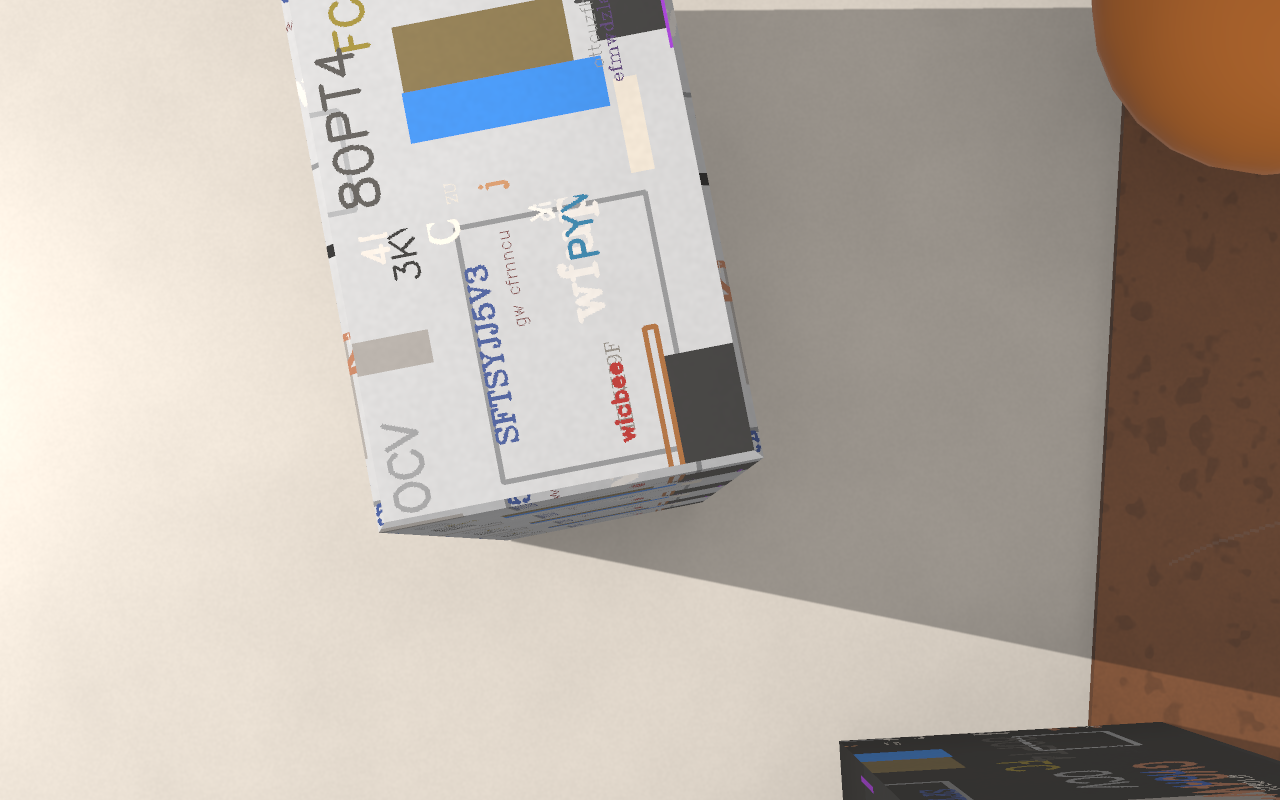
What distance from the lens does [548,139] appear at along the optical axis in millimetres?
177

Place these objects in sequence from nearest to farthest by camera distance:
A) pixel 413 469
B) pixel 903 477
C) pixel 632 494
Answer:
pixel 413 469, pixel 632 494, pixel 903 477

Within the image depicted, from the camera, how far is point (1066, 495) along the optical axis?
348 millimetres

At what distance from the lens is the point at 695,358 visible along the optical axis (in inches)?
6.91

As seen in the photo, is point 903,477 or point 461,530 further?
point 903,477

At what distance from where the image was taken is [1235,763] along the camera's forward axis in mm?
279

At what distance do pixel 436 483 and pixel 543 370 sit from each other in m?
0.01

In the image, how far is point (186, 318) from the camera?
1.150 feet

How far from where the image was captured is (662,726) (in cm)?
34.5

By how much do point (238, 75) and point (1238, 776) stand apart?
0.22 metres

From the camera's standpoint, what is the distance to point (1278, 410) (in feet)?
1.14

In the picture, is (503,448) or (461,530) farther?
(461,530)

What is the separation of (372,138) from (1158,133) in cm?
18.9

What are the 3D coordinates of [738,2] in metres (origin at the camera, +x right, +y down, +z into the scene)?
(0.019, -0.075, 0.355)

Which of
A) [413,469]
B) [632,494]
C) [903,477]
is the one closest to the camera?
[413,469]

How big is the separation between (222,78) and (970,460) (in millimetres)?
158

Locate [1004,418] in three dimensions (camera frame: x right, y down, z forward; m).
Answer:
(0.068, 0.003, 0.349)

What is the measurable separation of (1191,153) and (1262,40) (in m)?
0.03

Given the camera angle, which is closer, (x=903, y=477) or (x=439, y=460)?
(x=439, y=460)

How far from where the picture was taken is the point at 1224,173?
0.35 metres

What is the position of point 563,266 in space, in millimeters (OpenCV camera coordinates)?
(-7, -13, 176)

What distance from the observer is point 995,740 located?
327 mm

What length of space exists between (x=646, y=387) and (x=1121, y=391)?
7.60 inches
